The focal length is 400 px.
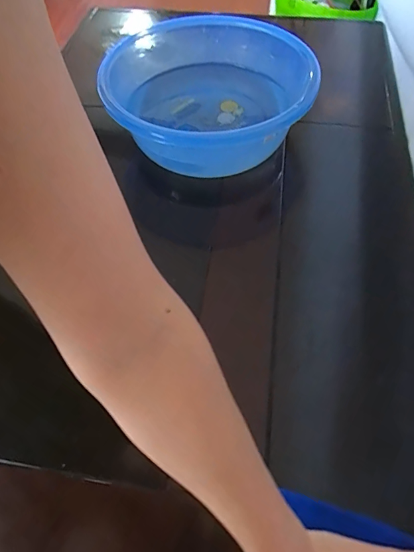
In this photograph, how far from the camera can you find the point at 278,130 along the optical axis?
1.709ft

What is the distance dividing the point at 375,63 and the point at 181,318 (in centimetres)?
80.7

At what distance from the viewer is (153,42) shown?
718 millimetres

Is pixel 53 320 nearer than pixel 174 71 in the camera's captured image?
Yes

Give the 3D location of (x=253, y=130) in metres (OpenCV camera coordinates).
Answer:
(0.058, -0.183, 0.499)

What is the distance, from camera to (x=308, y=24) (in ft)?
3.215

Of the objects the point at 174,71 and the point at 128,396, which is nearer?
the point at 128,396

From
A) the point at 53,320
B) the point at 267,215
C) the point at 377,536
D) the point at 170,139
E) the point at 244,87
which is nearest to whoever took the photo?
the point at 53,320

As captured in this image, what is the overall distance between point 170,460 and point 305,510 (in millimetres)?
164

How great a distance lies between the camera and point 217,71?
69.9 centimetres

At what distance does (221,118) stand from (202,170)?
0.111 m

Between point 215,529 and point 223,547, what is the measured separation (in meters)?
0.029

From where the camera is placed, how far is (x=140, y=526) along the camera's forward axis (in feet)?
2.356

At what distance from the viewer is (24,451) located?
408mm

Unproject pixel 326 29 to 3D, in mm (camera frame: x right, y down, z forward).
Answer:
(283, -583, 940)

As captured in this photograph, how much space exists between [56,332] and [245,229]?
432 millimetres

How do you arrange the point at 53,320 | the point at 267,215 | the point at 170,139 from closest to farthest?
the point at 53,320, the point at 170,139, the point at 267,215

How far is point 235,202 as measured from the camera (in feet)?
2.088

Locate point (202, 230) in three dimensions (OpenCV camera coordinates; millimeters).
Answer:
(-8, -76, 664)

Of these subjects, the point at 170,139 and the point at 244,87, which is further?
the point at 244,87

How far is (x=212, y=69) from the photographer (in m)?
0.705

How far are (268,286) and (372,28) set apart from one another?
610 mm

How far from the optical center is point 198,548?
2.320ft
